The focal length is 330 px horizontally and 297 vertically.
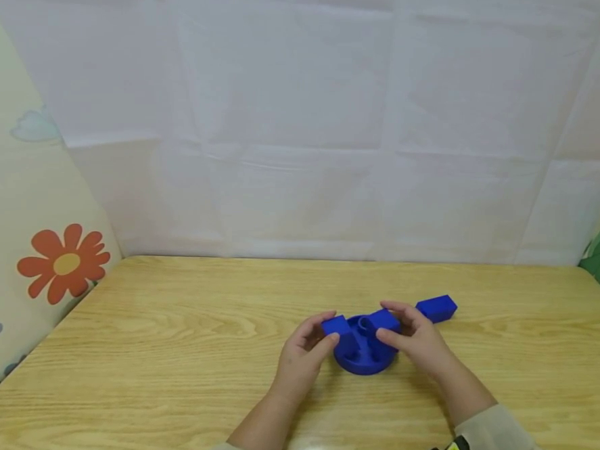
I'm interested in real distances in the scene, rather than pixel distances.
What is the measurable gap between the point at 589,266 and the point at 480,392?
0.495 metres

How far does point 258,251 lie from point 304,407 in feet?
1.156

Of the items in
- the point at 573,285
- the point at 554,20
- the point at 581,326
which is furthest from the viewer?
the point at 573,285

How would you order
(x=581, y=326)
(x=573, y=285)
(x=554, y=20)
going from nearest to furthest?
(x=554, y=20), (x=581, y=326), (x=573, y=285)

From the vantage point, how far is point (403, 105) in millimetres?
519

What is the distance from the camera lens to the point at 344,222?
0.658 meters

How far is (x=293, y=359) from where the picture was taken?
0.431 meters

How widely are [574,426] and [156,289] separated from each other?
0.720 m

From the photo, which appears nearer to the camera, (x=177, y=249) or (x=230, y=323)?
(x=230, y=323)

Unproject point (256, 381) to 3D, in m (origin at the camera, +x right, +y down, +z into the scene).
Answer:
(-0.059, 0.246, 0.495)

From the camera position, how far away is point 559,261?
2.086 feet

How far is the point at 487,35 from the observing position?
0.441 metres

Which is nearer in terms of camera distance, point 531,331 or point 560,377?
point 560,377

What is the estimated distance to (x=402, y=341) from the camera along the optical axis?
0.425m

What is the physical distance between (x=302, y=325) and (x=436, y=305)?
0.809 ft

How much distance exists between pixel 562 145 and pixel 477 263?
0.312 meters

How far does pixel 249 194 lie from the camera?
25.55 inches

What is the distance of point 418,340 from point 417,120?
386 millimetres

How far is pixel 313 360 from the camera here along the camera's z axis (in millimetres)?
426

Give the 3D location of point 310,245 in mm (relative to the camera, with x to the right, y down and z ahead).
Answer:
(23, 48, 699)

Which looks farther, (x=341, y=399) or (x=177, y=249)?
(x=177, y=249)

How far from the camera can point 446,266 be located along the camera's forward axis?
67.4 cm

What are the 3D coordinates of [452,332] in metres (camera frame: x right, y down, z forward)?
(0.262, 0.207, 0.531)
